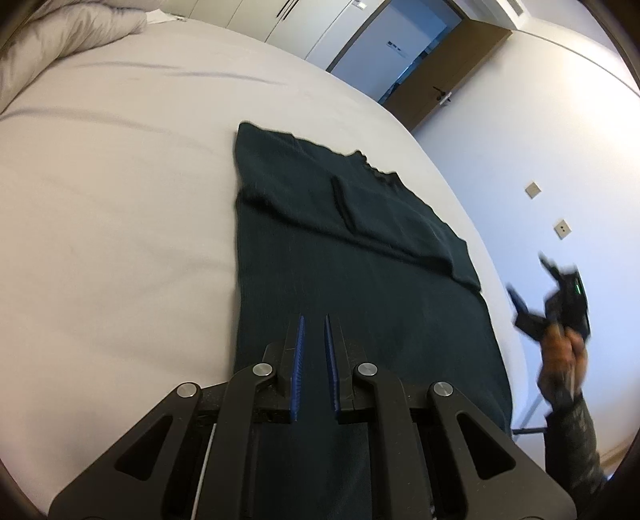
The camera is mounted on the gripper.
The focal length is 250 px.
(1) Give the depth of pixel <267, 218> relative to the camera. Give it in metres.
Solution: approximately 0.251 m
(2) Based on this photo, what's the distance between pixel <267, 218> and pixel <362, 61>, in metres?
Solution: approximately 3.529 m
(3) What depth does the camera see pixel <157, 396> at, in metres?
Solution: approximately 0.117 m
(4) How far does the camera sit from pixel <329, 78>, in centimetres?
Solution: approximately 117.0 cm
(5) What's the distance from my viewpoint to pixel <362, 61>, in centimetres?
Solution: approximately 245.7 cm
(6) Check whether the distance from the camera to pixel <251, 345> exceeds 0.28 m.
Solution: no
